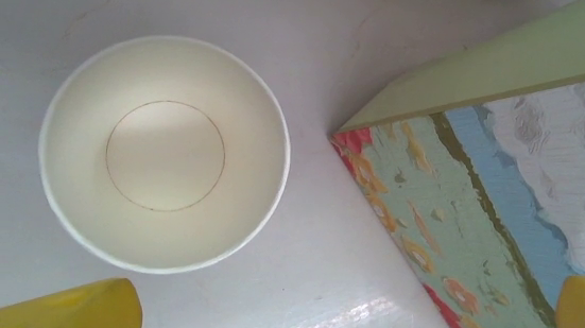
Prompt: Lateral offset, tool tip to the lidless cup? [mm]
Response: left: 100

